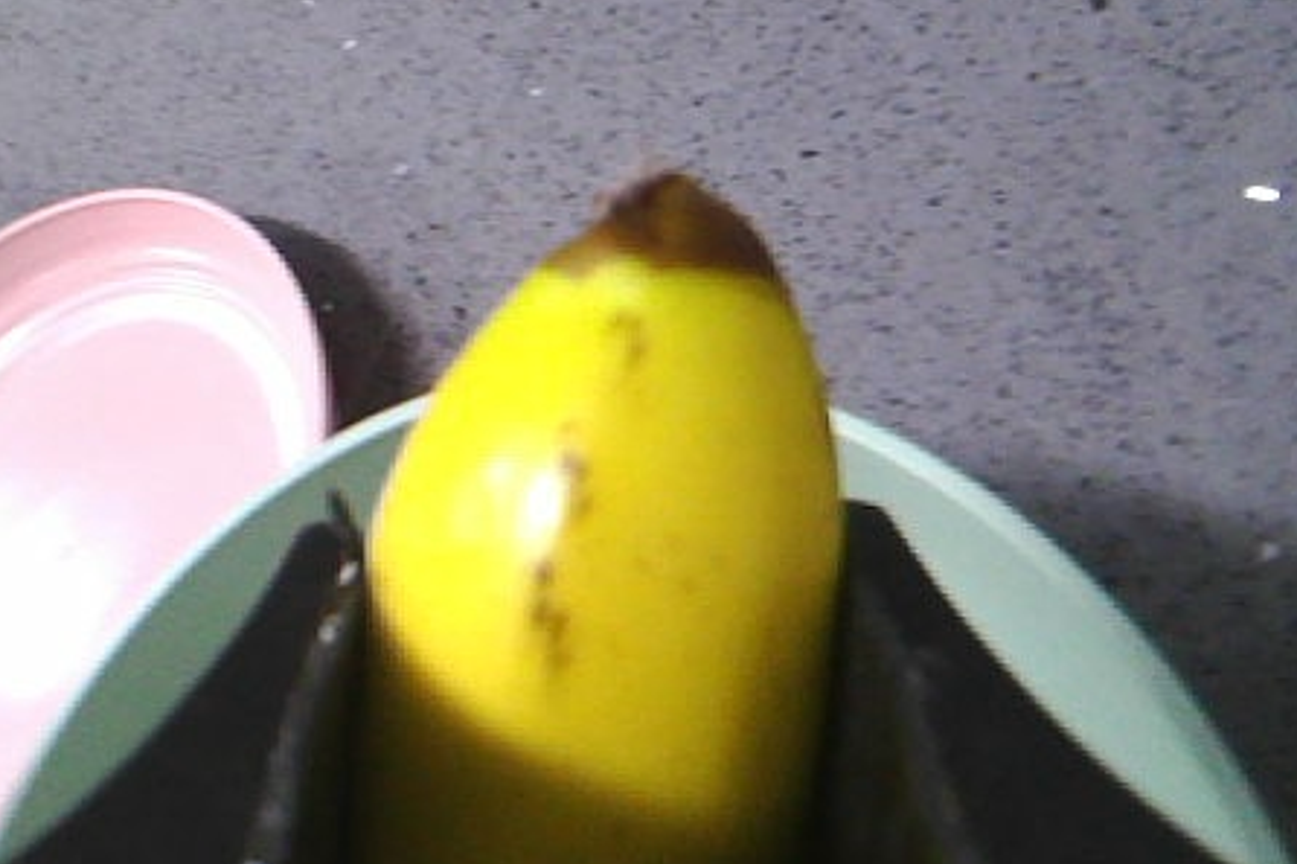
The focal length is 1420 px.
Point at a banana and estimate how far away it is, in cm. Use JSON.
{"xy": [603, 533], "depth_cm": 8.7}
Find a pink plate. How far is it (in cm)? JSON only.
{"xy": [94, 388], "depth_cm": 40.3}
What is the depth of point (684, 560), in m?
0.088
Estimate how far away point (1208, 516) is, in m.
0.259
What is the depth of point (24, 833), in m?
0.240
